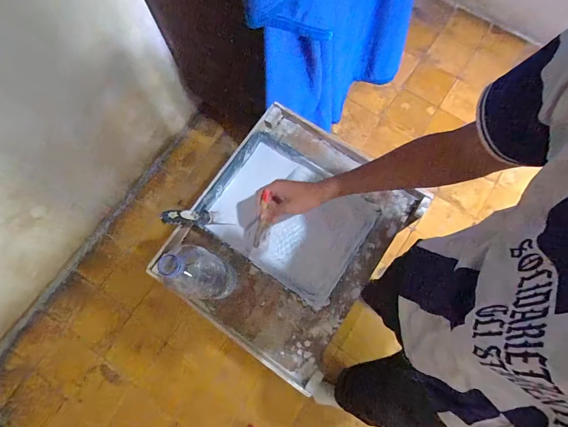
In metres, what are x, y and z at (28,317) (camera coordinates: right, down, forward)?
(-1.067, 0.432, 1.402)

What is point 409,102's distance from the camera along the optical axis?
1725 millimetres

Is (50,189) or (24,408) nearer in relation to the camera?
(50,189)

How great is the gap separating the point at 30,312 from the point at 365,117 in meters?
1.751

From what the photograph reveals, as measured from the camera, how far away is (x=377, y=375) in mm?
1056

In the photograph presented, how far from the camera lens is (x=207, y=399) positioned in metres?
1.363

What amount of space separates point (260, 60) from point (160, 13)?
1.275ft

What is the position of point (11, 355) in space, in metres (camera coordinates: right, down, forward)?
(-1.119, 0.583, 1.379)

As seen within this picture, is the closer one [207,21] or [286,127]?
[286,127]

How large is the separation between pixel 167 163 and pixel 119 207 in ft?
0.958

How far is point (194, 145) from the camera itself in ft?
5.308

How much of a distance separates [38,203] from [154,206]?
1.617ft

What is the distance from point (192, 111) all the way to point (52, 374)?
4.165 feet

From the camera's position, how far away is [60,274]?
1454 millimetres

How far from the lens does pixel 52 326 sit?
1.420m

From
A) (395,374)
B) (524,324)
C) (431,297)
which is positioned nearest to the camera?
(524,324)

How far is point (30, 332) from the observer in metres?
1.402

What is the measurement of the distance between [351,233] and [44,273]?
1.337 metres

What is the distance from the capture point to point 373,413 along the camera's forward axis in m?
1.135

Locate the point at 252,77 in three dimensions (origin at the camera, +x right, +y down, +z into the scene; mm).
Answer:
(-133, -570, 1416)

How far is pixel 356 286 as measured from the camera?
2.544 feet

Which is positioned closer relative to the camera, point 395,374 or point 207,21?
point 395,374

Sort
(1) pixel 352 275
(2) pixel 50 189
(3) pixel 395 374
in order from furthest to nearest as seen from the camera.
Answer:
1. (2) pixel 50 189
2. (3) pixel 395 374
3. (1) pixel 352 275
